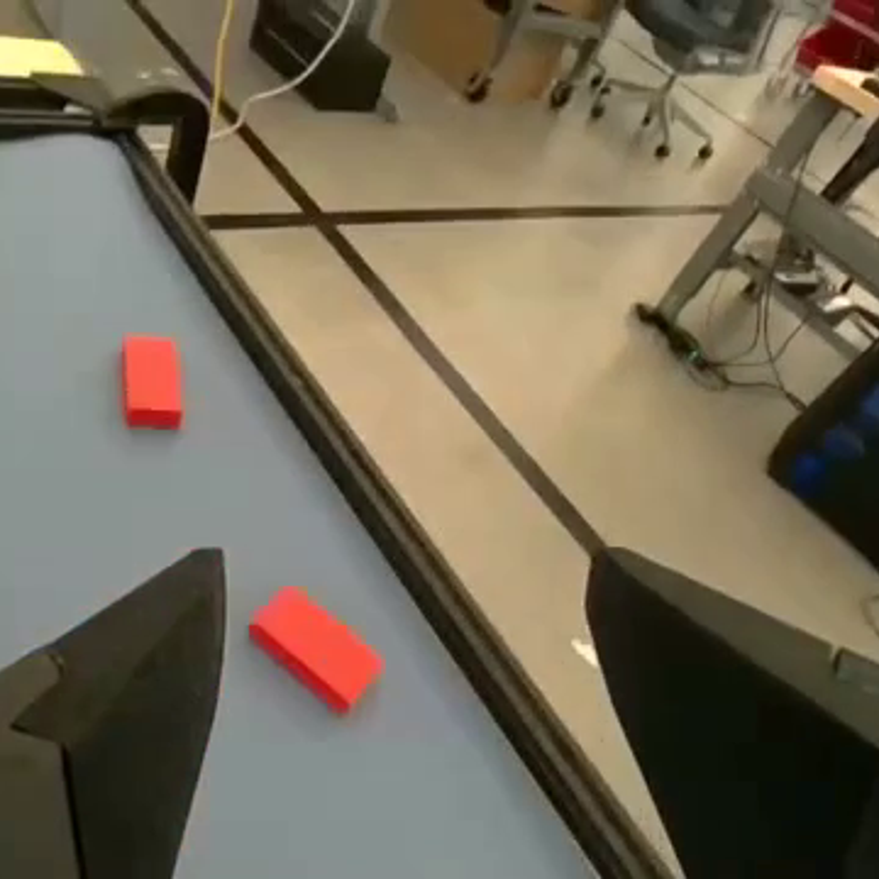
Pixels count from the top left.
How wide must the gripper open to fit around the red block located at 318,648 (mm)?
31 mm wide.
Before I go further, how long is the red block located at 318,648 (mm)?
It comes to about 58 mm.
